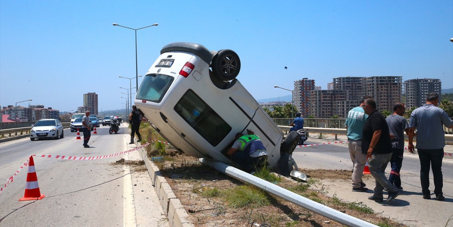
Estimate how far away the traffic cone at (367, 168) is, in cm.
935.2
